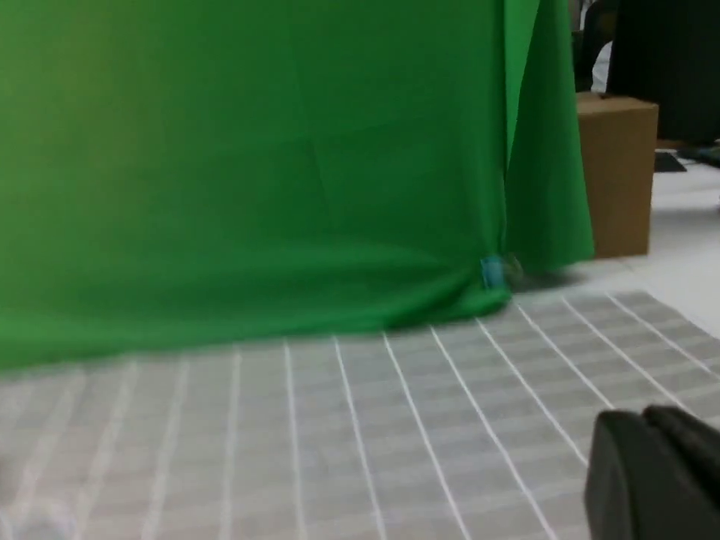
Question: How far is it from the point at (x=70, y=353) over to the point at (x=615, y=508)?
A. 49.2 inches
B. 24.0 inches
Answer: B.

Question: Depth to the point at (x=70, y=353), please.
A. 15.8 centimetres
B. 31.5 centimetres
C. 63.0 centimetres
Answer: C.

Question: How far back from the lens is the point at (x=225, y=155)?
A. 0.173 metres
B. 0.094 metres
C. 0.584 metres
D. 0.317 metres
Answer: C.

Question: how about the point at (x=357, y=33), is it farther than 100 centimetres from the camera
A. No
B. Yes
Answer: A.

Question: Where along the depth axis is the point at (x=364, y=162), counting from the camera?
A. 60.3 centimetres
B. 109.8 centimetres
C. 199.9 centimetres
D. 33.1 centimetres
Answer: A.

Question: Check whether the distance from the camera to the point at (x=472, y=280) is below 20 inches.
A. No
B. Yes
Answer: A.

